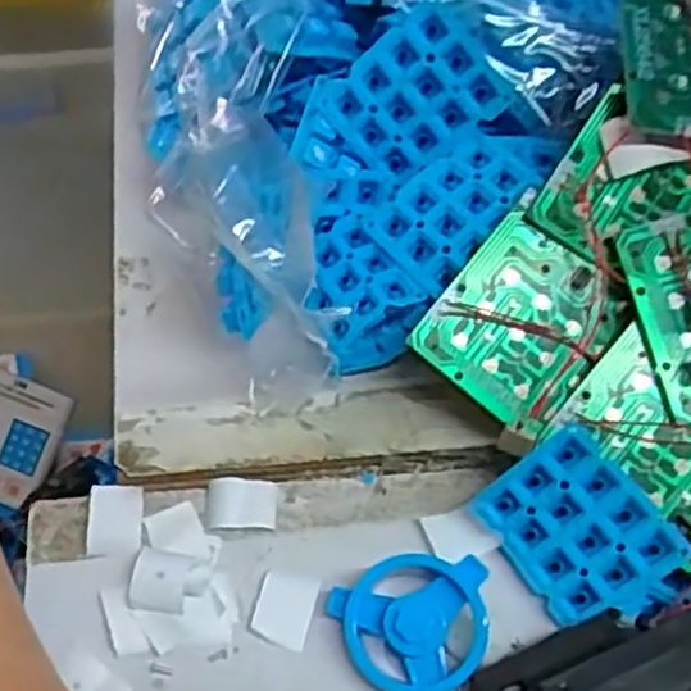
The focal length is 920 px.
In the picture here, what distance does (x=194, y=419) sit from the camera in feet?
1.174

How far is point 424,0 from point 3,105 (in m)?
0.780

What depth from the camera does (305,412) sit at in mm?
360

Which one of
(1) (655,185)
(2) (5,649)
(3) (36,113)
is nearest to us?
(2) (5,649)

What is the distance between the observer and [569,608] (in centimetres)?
32.2

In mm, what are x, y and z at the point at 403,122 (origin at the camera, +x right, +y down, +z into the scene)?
(22, -87, 372)

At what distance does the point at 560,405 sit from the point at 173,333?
16.0 cm

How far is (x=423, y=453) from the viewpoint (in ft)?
1.163

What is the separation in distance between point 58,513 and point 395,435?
5.27 inches

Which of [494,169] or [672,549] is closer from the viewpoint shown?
[672,549]

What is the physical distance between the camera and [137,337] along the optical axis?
386 mm

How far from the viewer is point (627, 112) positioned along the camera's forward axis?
0.342 metres

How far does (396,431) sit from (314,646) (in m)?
0.089

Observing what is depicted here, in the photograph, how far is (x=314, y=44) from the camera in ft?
1.303

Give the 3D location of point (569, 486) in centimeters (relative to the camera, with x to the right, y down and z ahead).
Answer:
(7.8, 5.0, 32.5)

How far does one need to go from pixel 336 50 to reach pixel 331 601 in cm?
23.3

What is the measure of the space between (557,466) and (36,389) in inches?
32.15

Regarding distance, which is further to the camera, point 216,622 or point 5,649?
point 216,622

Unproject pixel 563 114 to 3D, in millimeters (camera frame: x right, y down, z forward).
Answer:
(84, -89, 377)

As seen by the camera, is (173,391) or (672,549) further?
(173,391)

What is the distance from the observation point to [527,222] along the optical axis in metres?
0.345

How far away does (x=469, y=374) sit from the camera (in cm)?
33.7

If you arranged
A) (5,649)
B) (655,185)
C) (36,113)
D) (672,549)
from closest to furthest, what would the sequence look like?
(5,649), (672,549), (655,185), (36,113)
